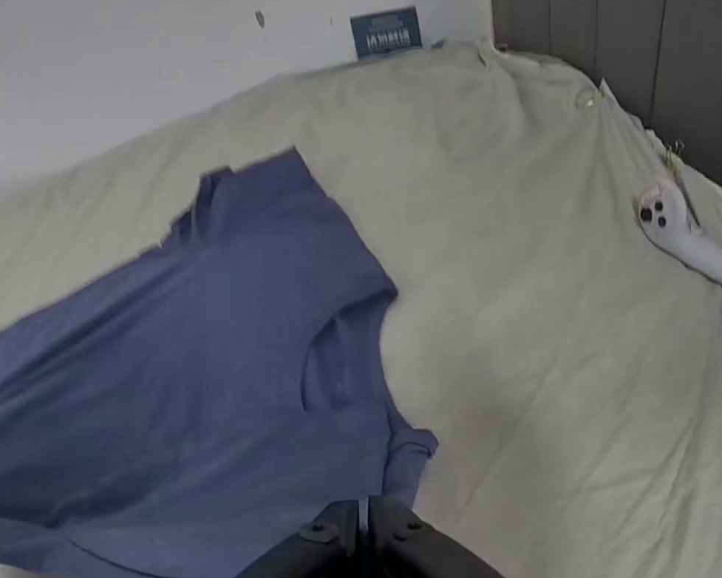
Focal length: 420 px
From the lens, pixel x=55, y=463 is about 31.2 centimeters away.
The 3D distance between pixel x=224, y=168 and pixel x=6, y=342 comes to 40.7 centimeters.
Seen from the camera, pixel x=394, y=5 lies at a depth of 95.1 centimeters.
